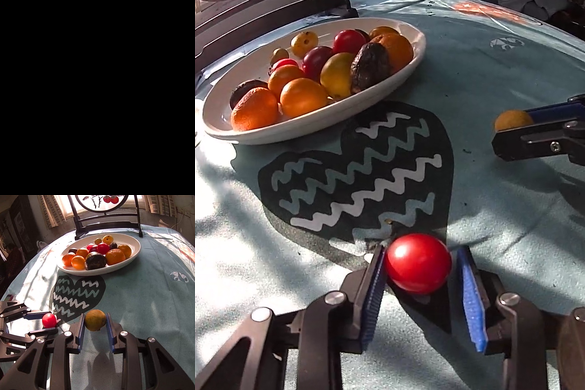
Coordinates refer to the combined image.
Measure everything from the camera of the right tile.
Give me the range from the camera to the red tomato located at [418, 263]. Give it in millimeters. Tell me briefly. Answer: About 105 millimeters from the camera.
The red tomato located at [418, 263] less wide than 58 millimeters? Write 1 for yes and 0 for no. Answer: 1
Can you tell me which is farther away, the tablecloth located at [544, 63] or the fruit located at [513, 120]? Tell me briefly. Answer: Farther: the tablecloth
